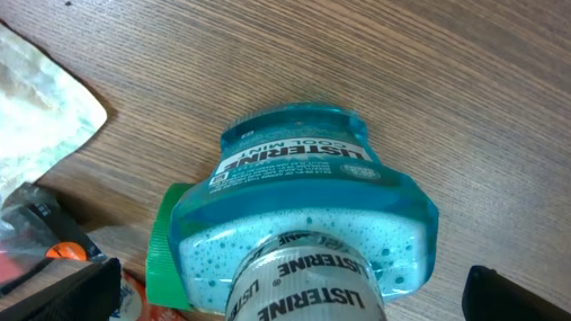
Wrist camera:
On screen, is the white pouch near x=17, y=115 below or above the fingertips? above
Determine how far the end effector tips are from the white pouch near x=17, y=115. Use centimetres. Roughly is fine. 19
